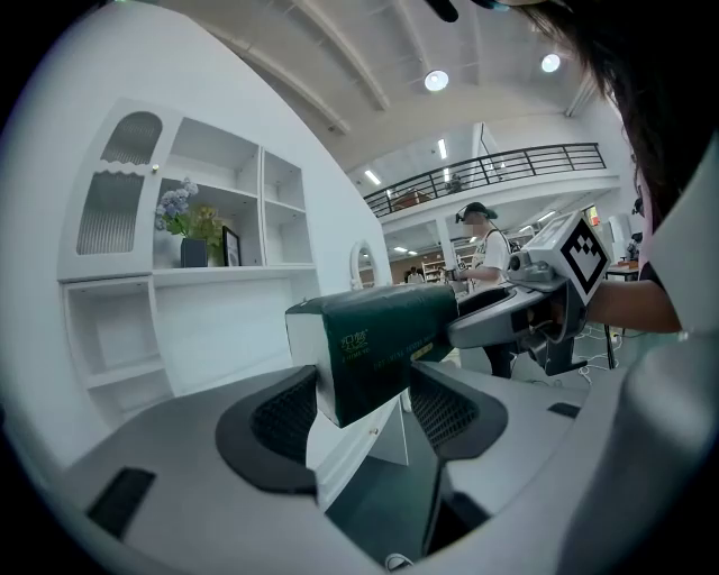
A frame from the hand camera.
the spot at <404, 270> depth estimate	649.3 cm
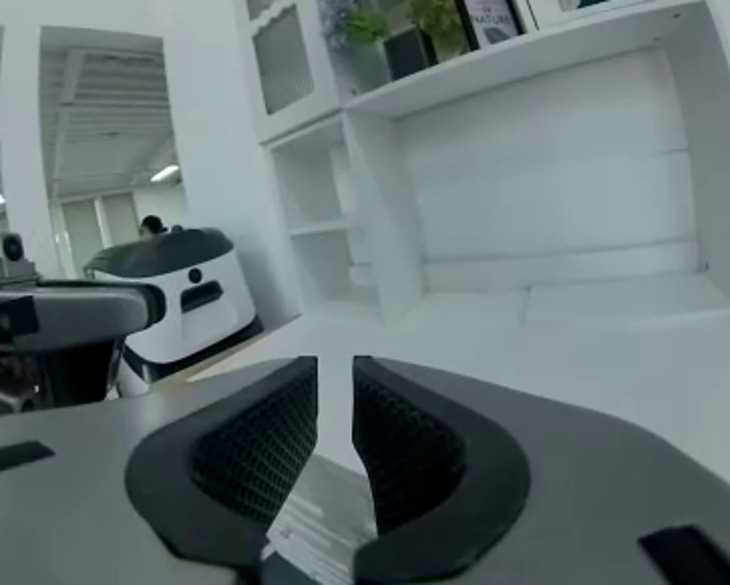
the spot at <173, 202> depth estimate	540.1 cm
